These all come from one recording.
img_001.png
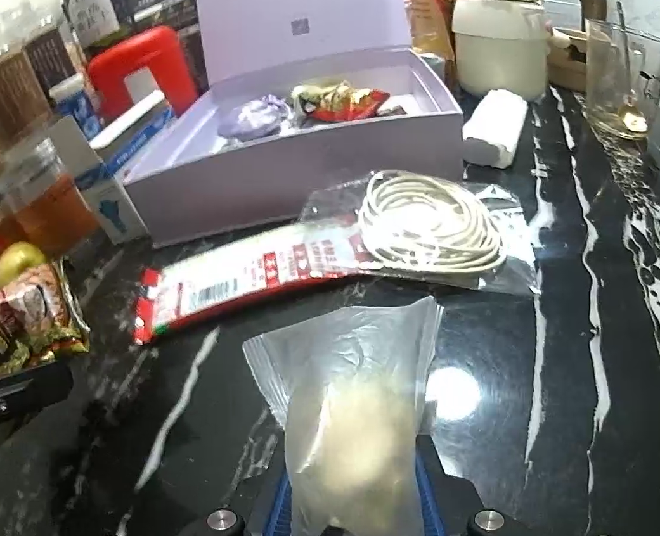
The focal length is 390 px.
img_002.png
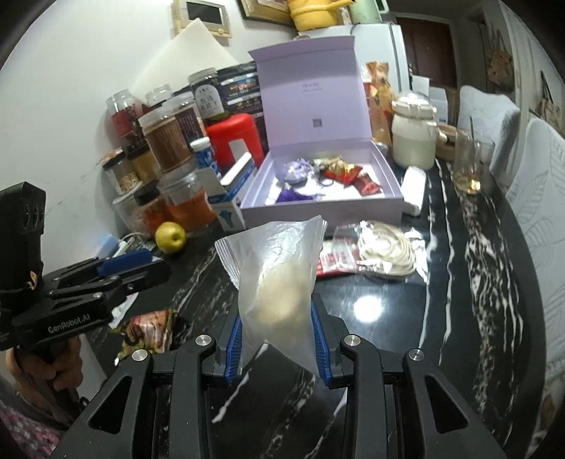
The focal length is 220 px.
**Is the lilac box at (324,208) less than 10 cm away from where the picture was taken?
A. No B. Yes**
A

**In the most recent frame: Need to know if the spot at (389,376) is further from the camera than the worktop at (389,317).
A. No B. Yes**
A

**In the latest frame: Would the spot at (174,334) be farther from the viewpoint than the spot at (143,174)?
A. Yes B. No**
B

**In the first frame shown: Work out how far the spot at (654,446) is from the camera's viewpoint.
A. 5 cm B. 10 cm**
B

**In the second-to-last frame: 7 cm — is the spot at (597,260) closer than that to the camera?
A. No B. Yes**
A

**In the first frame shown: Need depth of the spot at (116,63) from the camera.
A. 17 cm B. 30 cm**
B

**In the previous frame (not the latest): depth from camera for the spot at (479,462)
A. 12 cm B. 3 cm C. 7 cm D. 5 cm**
A

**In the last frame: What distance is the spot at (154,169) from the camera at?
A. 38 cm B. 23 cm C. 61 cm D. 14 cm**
A

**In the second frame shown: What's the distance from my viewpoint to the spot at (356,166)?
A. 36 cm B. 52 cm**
A

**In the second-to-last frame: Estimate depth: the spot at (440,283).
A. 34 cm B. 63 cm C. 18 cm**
C

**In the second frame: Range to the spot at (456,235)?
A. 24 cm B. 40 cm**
A

